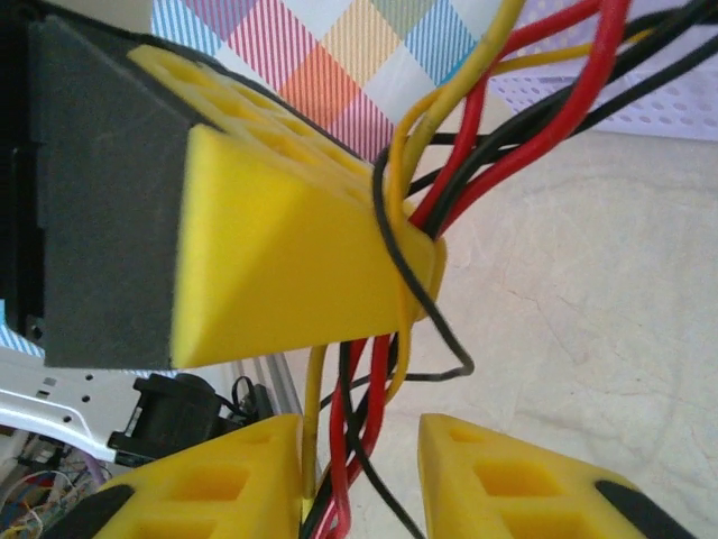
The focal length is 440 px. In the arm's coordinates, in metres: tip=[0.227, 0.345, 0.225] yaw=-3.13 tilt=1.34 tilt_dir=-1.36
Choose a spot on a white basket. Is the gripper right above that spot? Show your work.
White basket: pixel (681, 109)
Spot straight below the gripper: (360, 437)
Gap right in the image ≈ 0.142 m
Gap up in the image ≈ 0.240 m
Image right, in the arm's axes = (cos(yaw), sin(yaw)) = (cos(-3.13), sin(-3.13)) = (-1.000, -0.012)
Image up, in the arm's axes = (-sin(yaw), cos(yaw)) = (0.012, -1.000)
Move = gap right × image right + gap up × image up = 0.142 × (-1.000, -0.012) + 0.240 × (0.012, -1.000) = (-0.139, -0.242) m
New position = tip + move = (0.227, 0.345) + (-0.139, -0.242) = (0.088, 0.103) m
Distance to move = √((-0.139)² + (-0.242)²) = 0.279 m
Lined up (within 0.02 m)? 0.279 ≥ 0.02, so no
